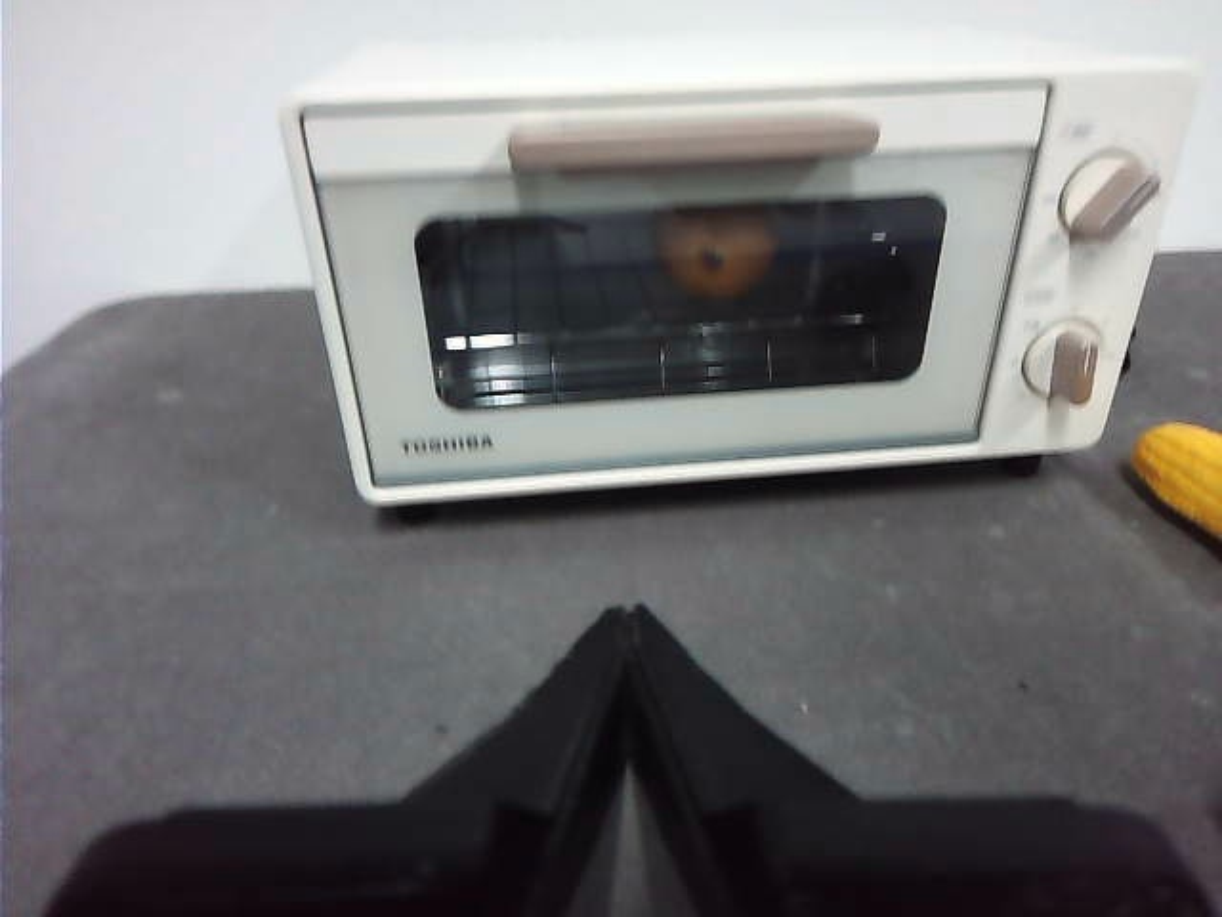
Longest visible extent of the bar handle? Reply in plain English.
In the real world, the longest dimension of the bar handle is about 13.5 centimetres.
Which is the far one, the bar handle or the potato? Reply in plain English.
When the bar handle and the potato are compared by camera distance, the farther is the potato.
